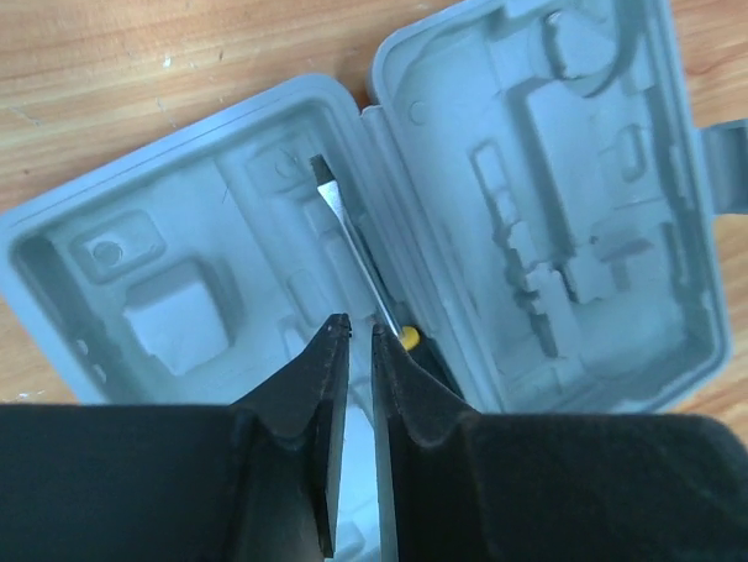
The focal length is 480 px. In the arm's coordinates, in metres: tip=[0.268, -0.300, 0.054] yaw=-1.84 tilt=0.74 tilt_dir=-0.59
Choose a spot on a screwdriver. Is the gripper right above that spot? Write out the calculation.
Screwdriver: pixel (417, 345)
Going straight down, the gripper lands at: (331, 300)
Error right in the picture ≈ 0.033 m
Error up in the picture ≈ -0.017 m
Picture right, in the arm's axes = (cos(yaw), sin(yaw)) = (cos(-1.84), sin(-1.84)) = (-0.266, -0.964)
Picture up, in the arm's axes = (-sin(yaw), cos(yaw)) = (0.964, -0.266)
Move = error right · picture right + error up · picture up = 0.033 · (-0.266, -0.964) + (-0.017) · (0.964, -0.266) = (-0.025, -0.027) m
New position = tip + move = (0.268, -0.300) + (-0.025, -0.027) = (0.243, -0.327) m
Length of the move = √((-0.025)² + (-0.027)²) = 0.037 m
Lined up (within 0.02 m)? 0.037 ≥ 0.02, so no
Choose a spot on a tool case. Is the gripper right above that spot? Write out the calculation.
Tool case: pixel (535, 188)
Going straight down, the gripper lands at: (331, 300)
Error right in the picture ≈ 0.080 m
Error up in the picture ≈ 0.045 m
Picture right, in the arm's axes = (cos(yaw), sin(yaw)) = (cos(-1.84), sin(-1.84)) = (-0.266, -0.964)
Picture up, in the arm's axes = (-sin(yaw), cos(yaw)) = (0.964, -0.266)
Move = error right · picture right + error up · picture up = 0.080 · (-0.266, -0.964) + 0.045 · (0.964, -0.266) = (0.022, -0.089) m
New position = tip + move = (0.268, -0.300) + (0.022, -0.089) = (0.290, -0.389) m
Length of the move = √(0.022² + (-0.089)²) = 0.092 m
Lined up (within 0.02 m)? 0.092 ≥ 0.02, so no
